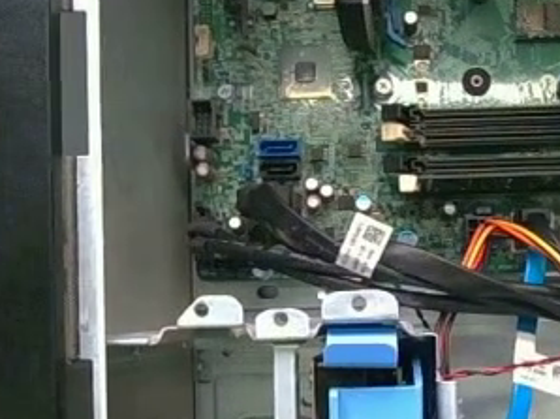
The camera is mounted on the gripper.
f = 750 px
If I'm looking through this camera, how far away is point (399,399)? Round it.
16 cm
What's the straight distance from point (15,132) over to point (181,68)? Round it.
16 cm
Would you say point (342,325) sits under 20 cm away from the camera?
yes
